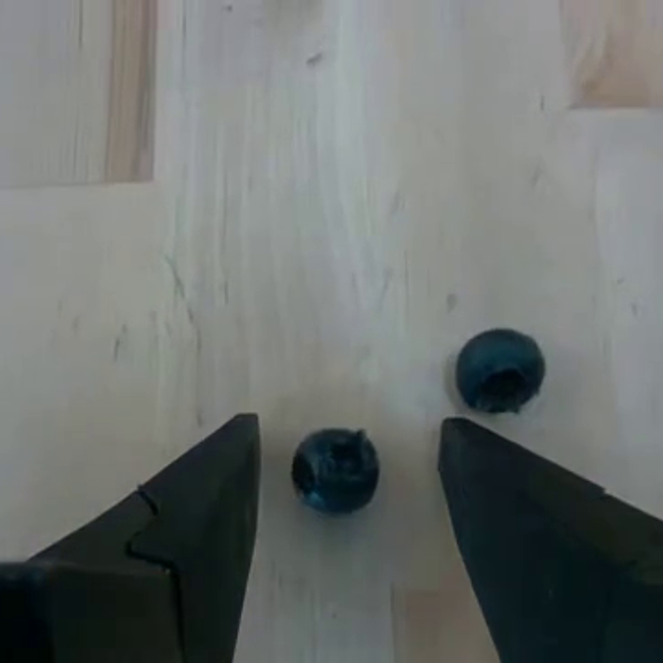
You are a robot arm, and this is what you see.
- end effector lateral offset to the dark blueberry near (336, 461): 0.4 centimetres left.
